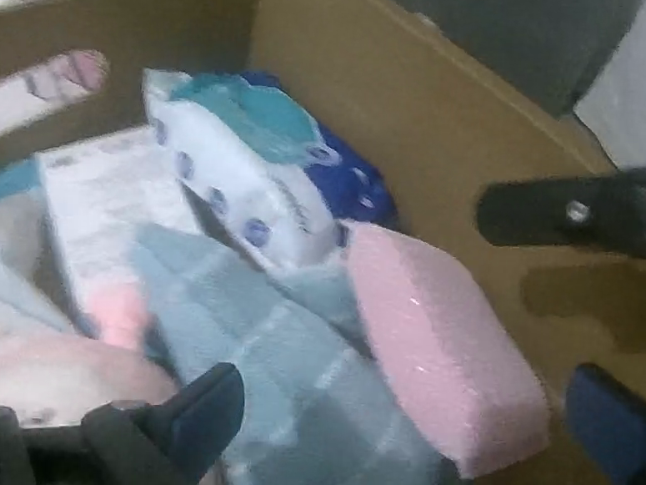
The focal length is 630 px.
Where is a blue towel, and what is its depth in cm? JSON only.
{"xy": [308, 394], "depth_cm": 19.6}
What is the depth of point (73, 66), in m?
0.26
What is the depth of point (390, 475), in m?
0.19
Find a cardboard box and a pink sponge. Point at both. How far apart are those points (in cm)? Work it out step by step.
Cardboard box: pixel (400, 52), depth ≈ 25.9 cm
Pink sponge: pixel (442, 344), depth ≈ 20.7 cm
Difference in the image plane ≈ 11.4 cm
Depth difference = 25.9 - 20.7 = 5.2 cm
Total distance = sqrt(difference in the image plane^2 + depth difference^2) = sqrt(11.4^2 + 5.2^2) = 12.5 cm
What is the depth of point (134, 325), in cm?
20.6
